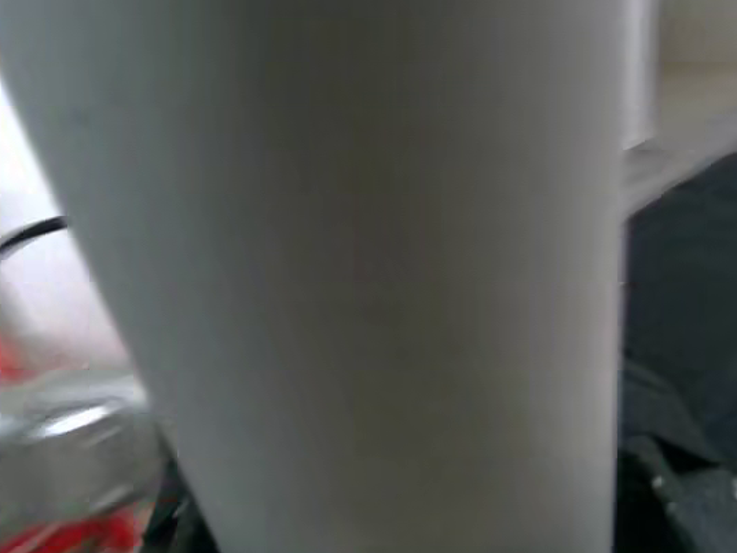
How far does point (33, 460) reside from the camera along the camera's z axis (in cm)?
19.9

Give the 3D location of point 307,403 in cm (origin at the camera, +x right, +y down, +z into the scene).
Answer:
(-0.6, 1.2, 5.5)

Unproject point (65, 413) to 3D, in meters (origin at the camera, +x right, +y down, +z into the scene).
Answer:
(-0.111, 0.050, 0.205)

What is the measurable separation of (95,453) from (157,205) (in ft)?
0.64

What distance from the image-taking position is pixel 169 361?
2.21 inches

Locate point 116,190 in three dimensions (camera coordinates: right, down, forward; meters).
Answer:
(-0.022, -0.007, 0.047)

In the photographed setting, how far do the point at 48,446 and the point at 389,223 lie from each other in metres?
0.20

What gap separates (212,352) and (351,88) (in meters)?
0.03

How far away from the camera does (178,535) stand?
0.209ft

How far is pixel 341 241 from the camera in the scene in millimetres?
47

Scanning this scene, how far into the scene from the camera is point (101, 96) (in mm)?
43

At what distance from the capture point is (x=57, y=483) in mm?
203

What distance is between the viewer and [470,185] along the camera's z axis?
0.05 meters

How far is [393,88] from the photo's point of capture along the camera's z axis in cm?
4.2

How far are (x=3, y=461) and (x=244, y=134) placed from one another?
20.7 cm

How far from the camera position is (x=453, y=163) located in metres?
0.04
